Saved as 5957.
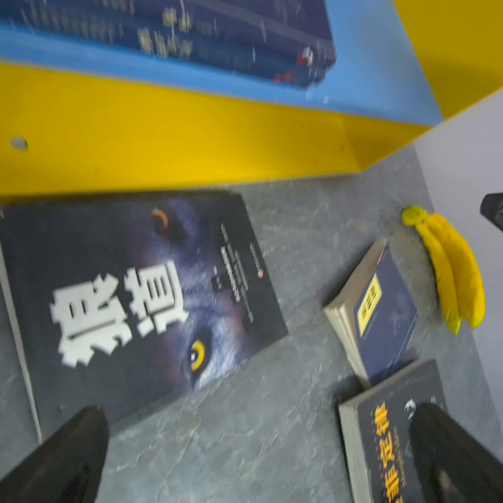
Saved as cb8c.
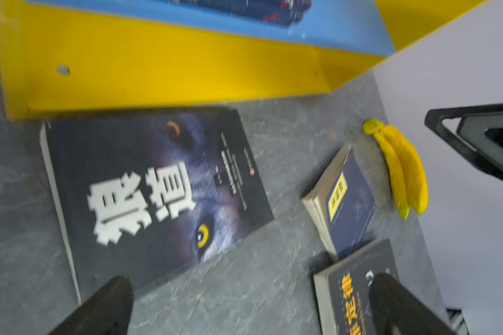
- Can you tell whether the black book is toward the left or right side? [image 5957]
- Left.
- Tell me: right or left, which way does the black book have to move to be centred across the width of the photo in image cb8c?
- Right.
